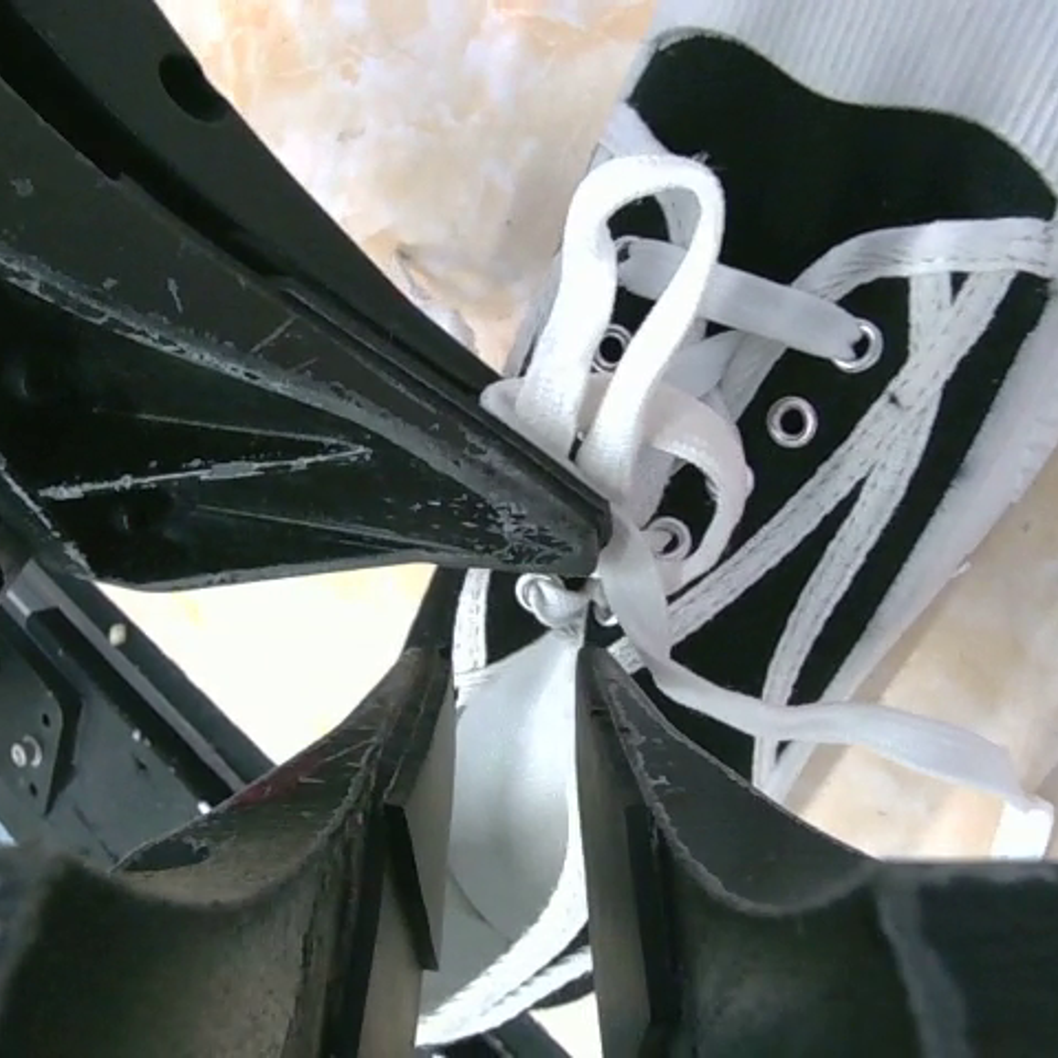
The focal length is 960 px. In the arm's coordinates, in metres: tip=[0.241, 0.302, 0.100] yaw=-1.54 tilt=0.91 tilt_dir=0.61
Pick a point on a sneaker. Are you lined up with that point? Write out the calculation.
Sneaker: at (860, 241)
Where the gripper would land if lowered straight down: (731, 580)
Gap right in the image ≈ 0.040 m
Gap up in the image ≈ 0.066 m
Image right, in the arm's axes = (cos(yaw), sin(yaw)) = (cos(-1.54), sin(-1.54)) = (0.031, -1.000)
Image up, in the arm's axes = (-sin(yaw), cos(yaw)) = (1.000, 0.031)
Move = gap right × image right + gap up × image up = 0.040 × (0.031, -1.000) + 0.066 × (1.000, 0.031) = (0.067, -0.038) m
Target = tip + move = (0.241, 0.302) + (0.067, -0.038) = (0.308, 0.264) m
Length of the move = √(0.067² + (-0.038)²) = 0.077 m
Lined up (within 0.02 m)? 0.077 ≥ 0.02, so no
